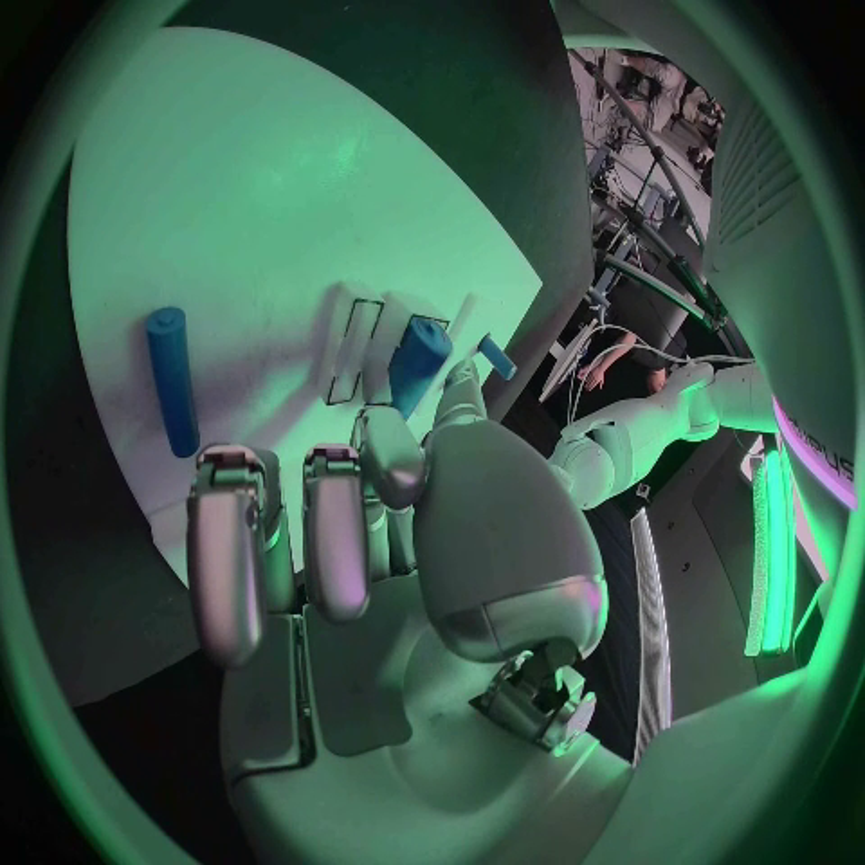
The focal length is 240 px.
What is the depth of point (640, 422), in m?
0.303
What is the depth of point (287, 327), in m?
0.099
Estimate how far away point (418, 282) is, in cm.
14.0
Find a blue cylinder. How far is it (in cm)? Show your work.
Location: (417, 361)
Edges: (396, 353), (433, 375)
Apparent size = √((433 - 396)² + (375 - 353)²) = 43 px
True size ≈ 2.4 cm
Depth = focal length × true size / apparent size = 240 × 2.4 / 43 = 13.4 cm
